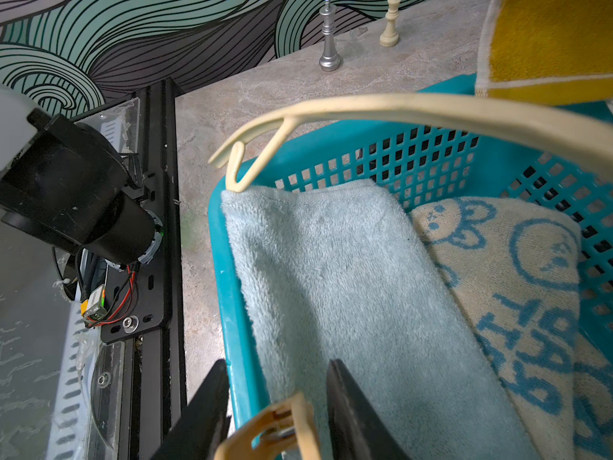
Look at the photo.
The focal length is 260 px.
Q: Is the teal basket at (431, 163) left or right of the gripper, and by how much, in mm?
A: 131 mm to the right
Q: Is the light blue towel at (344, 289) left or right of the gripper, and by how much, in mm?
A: 43 mm to the right
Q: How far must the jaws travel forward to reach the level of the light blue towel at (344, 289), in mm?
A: ~66 mm
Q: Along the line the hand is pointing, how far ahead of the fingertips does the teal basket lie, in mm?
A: ~155 mm
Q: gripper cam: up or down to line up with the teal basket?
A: Up
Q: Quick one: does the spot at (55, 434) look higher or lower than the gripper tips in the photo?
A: Lower
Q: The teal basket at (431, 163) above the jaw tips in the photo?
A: Yes
